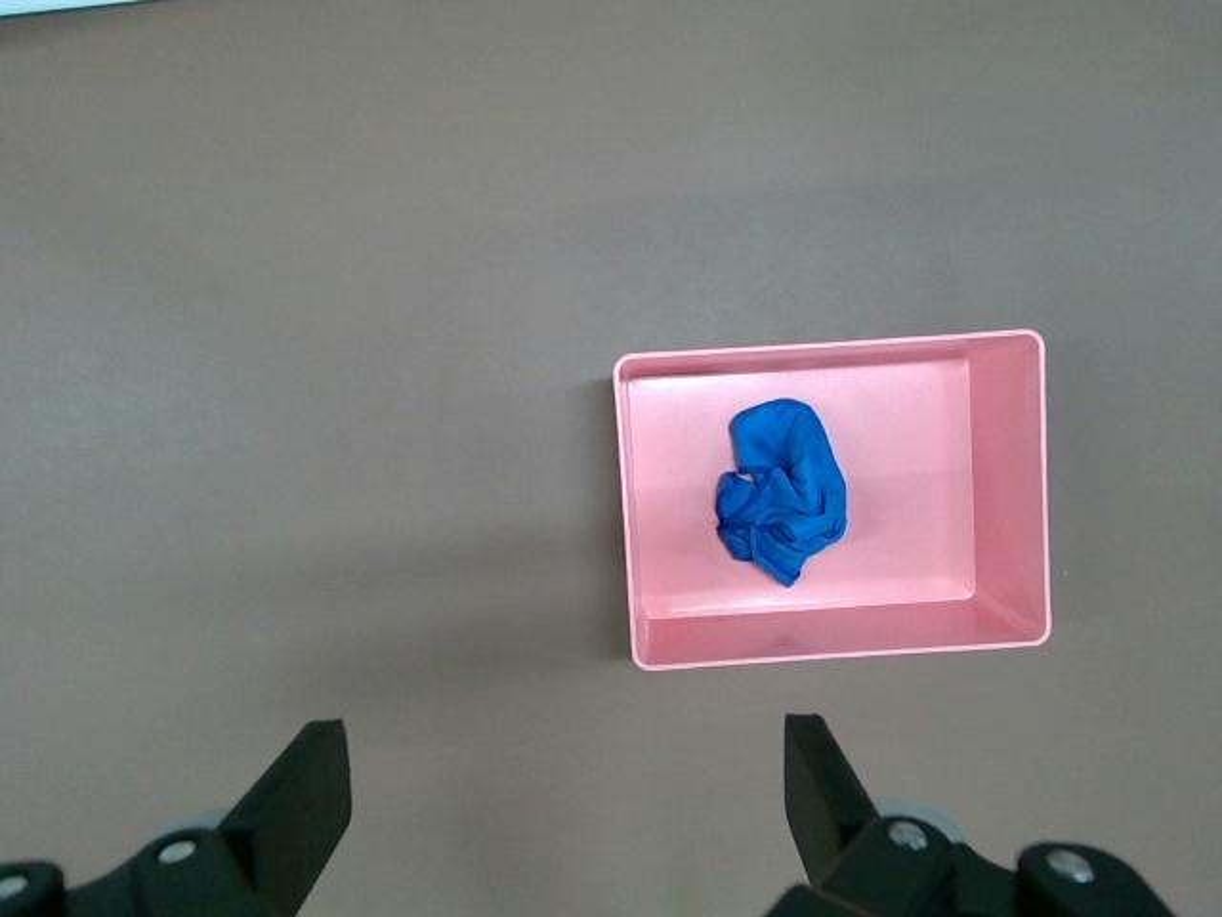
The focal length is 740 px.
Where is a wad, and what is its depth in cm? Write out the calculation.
Position in the image: (779, 493)
Opposite edges: (781, 400), (781, 583)
Span in the image = 583 - 400 = 183 px
Real span ≈ 15.7 cm
Distance = focal length × real span / span in the image = 740 × 15.7 / 183 = 63.5 cm
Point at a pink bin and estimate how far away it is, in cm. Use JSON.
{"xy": [823, 650], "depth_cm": 57.6}
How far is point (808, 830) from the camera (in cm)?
13.1
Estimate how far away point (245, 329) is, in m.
0.649
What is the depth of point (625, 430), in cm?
60.0
